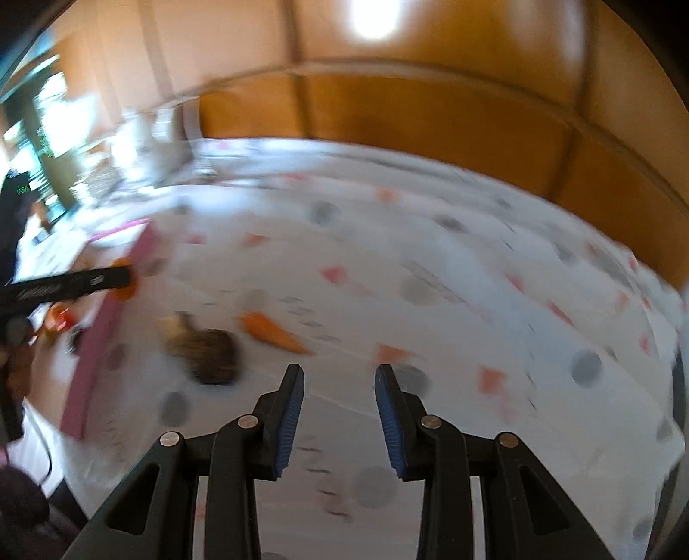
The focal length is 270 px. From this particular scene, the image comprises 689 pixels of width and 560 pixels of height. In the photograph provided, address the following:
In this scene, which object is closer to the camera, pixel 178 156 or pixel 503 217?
pixel 503 217

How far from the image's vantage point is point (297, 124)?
36.6 cm

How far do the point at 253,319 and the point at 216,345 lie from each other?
37mm

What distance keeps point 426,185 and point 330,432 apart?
0.969 ft

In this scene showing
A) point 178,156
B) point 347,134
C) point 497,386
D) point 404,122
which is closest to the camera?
point 497,386

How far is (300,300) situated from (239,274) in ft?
0.249

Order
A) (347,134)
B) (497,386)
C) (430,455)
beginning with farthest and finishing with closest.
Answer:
(347,134) → (497,386) → (430,455)

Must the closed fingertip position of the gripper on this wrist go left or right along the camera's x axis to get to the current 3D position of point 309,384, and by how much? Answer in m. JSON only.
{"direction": "left", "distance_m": 0.022}

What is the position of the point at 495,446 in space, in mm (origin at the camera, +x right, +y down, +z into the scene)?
(48, 45, 62)

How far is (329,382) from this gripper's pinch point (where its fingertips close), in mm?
64

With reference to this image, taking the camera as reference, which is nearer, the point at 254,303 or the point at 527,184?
the point at 254,303

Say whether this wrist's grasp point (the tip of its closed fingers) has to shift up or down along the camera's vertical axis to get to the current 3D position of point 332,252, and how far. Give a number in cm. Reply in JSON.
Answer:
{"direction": "up", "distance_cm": 8.5}

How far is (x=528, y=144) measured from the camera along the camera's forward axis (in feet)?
0.743

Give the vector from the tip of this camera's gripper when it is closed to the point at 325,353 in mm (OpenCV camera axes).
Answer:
(-12, 4, 74)

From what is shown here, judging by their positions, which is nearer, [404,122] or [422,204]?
[422,204]

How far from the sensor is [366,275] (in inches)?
9.61

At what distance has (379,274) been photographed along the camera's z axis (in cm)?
24.4

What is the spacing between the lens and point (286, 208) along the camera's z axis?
0.299 m

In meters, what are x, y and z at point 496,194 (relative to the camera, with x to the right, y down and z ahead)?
(0.210, -0.142, 0.286)

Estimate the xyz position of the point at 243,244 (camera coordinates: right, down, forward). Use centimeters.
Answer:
(-10.7, -6.3, 28.0)

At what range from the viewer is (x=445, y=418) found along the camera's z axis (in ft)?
0.541

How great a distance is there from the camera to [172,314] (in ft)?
0.755

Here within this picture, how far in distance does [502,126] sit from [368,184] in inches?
7.82

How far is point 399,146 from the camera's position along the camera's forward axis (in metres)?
0.327

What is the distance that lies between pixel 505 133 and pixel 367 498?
0.402m

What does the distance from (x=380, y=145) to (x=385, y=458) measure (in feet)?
1.259

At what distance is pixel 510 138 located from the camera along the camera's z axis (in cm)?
23.5
